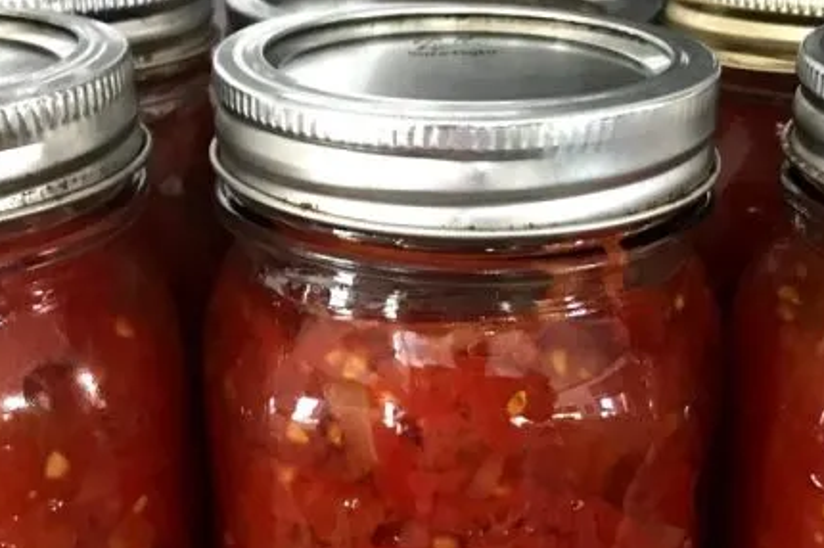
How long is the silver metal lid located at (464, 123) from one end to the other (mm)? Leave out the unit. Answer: 71
